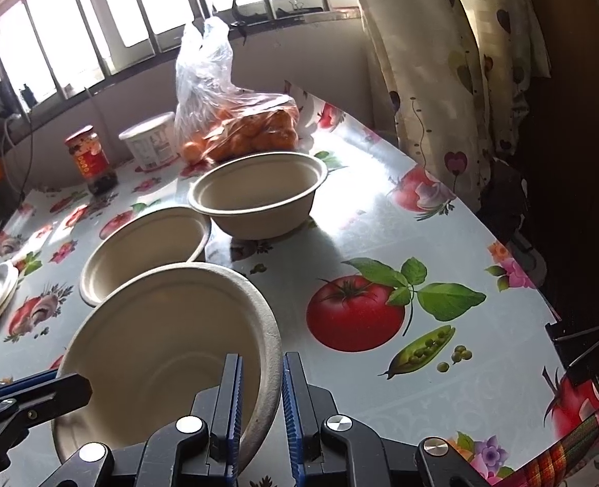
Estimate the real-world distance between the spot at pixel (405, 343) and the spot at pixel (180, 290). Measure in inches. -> 5.6
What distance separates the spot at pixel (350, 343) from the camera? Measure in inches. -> 7.6
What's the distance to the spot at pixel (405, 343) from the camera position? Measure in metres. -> 0.186
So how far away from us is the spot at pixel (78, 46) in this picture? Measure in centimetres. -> 54.5
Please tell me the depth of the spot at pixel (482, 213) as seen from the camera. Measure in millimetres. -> 584
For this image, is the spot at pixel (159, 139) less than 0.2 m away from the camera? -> no
